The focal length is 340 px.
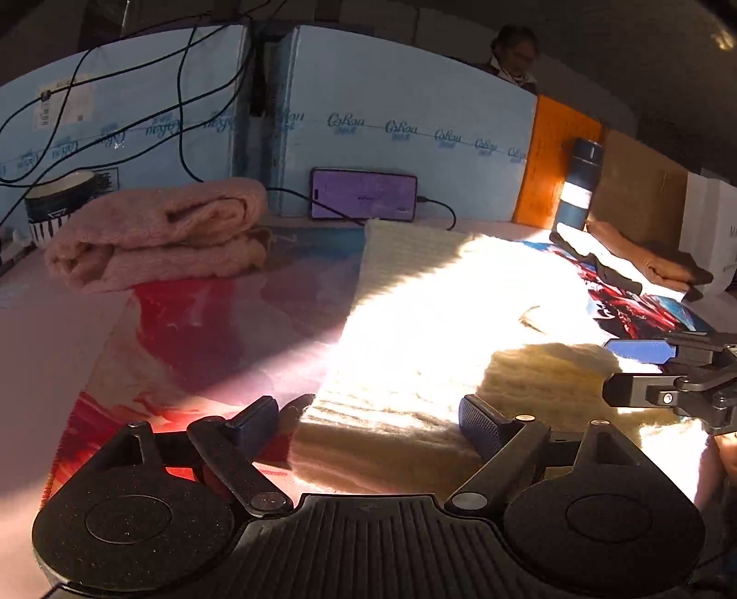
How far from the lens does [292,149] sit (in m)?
0.39

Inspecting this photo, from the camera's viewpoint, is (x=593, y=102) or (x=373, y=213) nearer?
(x=373, y=213)

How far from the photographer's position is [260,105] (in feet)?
1.61

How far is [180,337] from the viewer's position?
0.20 meters

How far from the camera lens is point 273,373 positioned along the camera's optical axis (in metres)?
0.18

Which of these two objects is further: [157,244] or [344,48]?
[344,48]

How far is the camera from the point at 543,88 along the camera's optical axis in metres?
3.46

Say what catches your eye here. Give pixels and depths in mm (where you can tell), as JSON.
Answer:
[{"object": "blue flask", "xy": [579, 184], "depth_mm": 549}, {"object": "cream knit sweater", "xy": [442, 323]}, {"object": "printed mat", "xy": [183, 331], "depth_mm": 201}, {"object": "pale blue box", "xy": [414, 106], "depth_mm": 425}, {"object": "orange panel", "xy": [553, 161], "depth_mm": 572}, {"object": "phone", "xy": [364, 193], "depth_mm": 452}]

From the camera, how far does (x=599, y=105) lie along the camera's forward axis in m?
3.60

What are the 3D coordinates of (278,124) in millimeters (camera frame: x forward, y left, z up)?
(390, 120, 252)

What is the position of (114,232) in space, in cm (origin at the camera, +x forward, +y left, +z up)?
(20.3, 19.5, 6.5)

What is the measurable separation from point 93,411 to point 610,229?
746mm

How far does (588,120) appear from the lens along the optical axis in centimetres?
53.4

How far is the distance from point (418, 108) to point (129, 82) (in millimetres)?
408

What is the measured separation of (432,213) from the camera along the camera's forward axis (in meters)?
0.53

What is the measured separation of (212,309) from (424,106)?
0.41 metres

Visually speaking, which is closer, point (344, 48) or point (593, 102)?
point (344, 48)

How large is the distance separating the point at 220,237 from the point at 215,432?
20.4 cm
